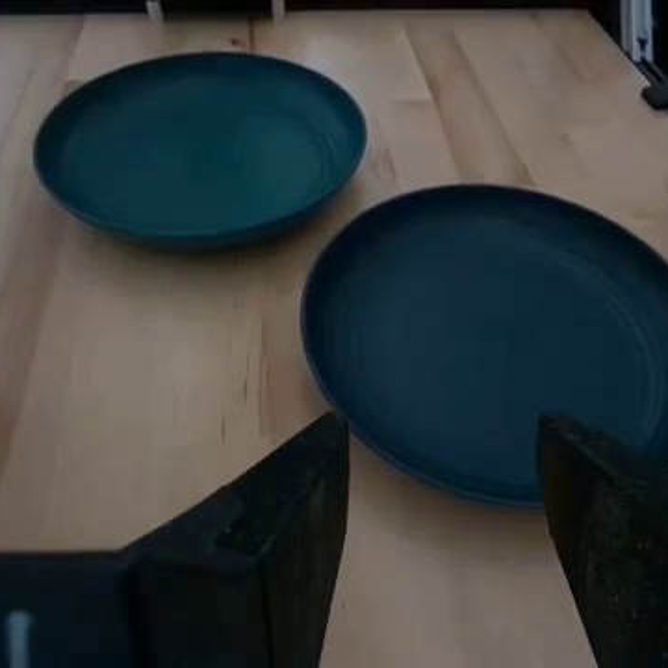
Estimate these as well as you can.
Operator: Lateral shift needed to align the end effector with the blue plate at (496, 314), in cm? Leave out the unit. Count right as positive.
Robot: 4.0
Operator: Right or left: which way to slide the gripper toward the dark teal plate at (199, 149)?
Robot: left
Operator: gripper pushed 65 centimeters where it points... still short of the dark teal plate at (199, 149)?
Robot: No.
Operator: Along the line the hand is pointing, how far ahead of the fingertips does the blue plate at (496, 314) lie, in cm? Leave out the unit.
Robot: 20.8
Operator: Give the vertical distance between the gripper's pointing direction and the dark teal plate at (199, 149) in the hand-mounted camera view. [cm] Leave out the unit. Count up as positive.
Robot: 3.9
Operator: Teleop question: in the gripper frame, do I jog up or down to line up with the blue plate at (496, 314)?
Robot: down
